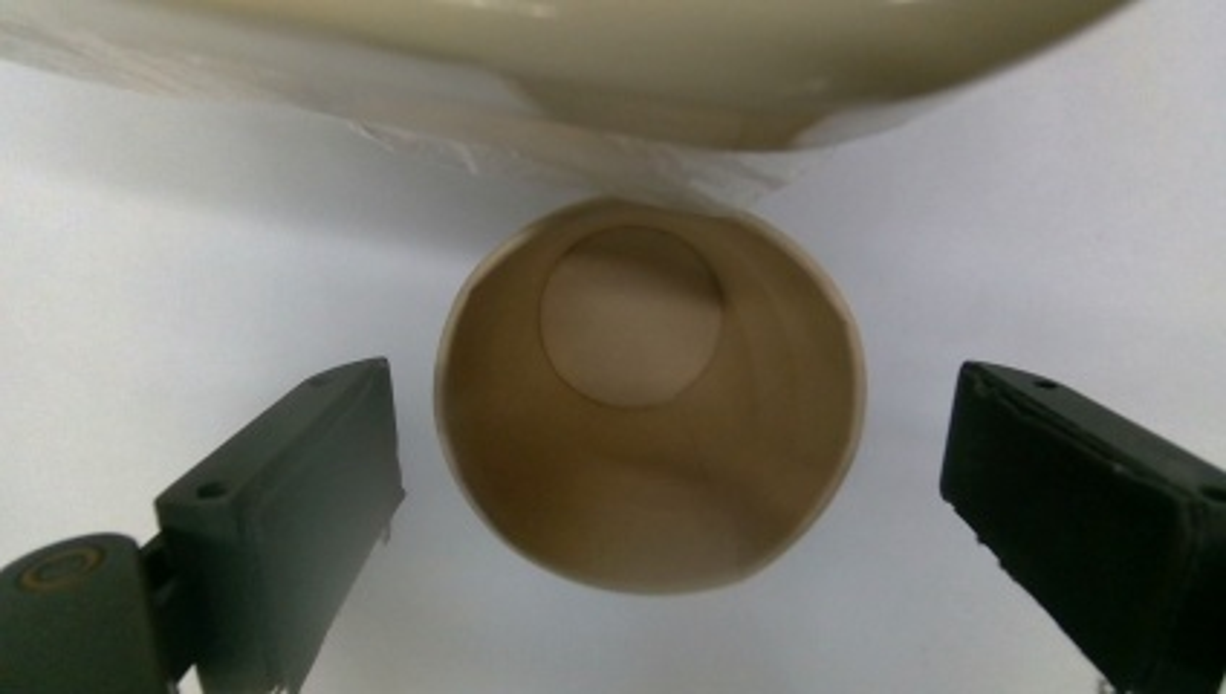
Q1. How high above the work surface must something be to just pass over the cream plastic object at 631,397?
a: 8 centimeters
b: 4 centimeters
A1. a

